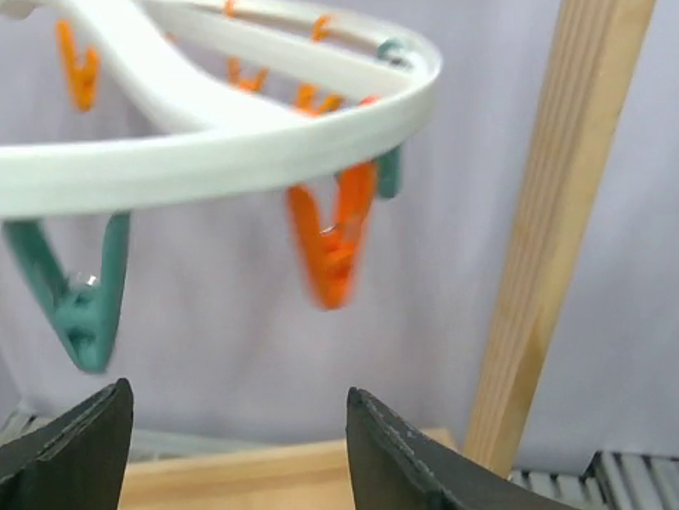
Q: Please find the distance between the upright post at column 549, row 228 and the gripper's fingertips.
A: 247 mm in a straight line.
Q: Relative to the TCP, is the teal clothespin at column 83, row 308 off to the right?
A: no
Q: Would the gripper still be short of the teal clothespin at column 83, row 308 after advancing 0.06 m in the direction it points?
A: no
